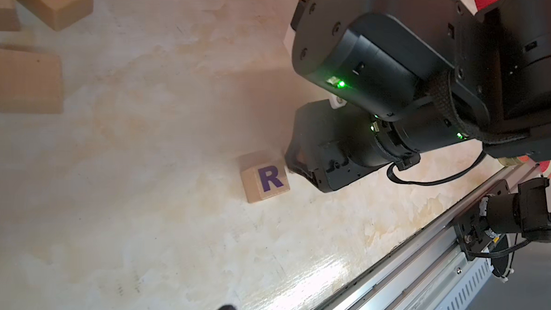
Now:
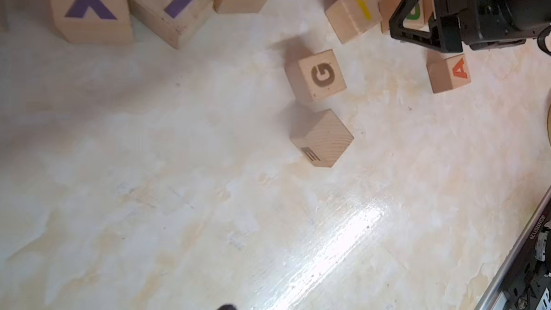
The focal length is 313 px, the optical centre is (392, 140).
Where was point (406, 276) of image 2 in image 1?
hidden
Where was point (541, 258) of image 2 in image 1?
[483, 214]
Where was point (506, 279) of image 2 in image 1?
[455, 218]
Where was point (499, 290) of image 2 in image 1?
[449, 224]
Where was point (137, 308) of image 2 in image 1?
[245, 70]
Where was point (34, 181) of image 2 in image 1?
out of view
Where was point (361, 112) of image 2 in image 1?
hidden
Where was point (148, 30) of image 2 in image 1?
out of view
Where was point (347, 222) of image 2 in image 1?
hidden
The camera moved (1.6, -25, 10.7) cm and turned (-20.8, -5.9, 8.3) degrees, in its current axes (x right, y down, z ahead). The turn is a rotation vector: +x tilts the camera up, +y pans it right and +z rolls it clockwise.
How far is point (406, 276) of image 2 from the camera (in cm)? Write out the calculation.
Match in image 1: hidden, so can't triangulate
Depth: about 29.9 cm
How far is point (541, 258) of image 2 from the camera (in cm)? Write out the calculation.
Match in image 1: (483, 214)
Lens distortion: small, but non-square pixels can throw off triangulation
Depth: about 41.3 cm
